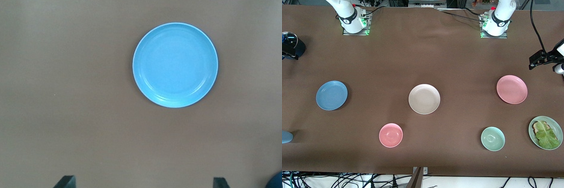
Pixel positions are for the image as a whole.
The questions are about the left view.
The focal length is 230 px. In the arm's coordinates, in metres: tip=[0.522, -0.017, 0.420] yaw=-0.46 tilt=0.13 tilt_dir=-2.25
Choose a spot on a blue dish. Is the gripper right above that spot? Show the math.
Blue dish: at (175, 65)
Where the gripper would land: (160, 81)
Offset right in the image: about 0.036 m
Offset up in the image: about 0.040 m
Image right, in the arm's axes = (cos(yaw), sin(yaw)) = (cos(-0.46), sin(-0.46)) = (0.896, -0.444)
Image up, in the arm's axes = (-sin(yaw), cos(yaw)) = (0.444, 0.896)
Move = offset right * image right + offset up * image up = 0.036 * (0.896, -0.444) + 0.040 * (0.444, 0.896) = (0.050, 0.020) m
Target = tip + move = (0.522, -0.017) + (0.050, 0.020) = (0.572, 0.003) m
Distance to move = sqrt(0.050^2 + 0.020^2) = 0.054 m
Lined up (within 0.02 m)? 0.054 >= 0.02, so no
